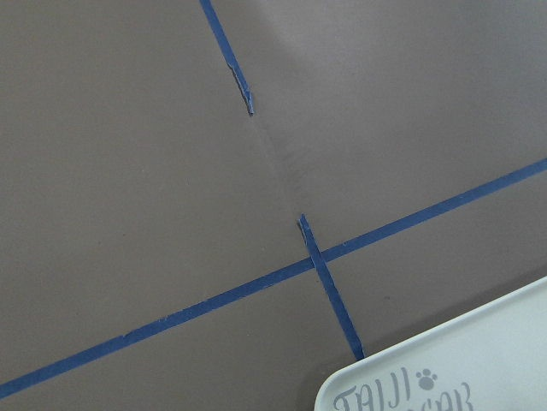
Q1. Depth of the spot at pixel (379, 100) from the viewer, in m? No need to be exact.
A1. 0.38 m.

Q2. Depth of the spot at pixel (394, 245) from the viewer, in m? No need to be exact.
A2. 0.34 m.

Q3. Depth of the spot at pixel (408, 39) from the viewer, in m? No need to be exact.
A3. 0.40 m.

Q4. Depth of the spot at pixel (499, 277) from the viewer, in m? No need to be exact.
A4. 0.34 m.

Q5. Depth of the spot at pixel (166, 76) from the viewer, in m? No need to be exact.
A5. 0.38 m.

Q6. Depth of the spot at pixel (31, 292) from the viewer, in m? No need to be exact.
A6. 0.32 m.

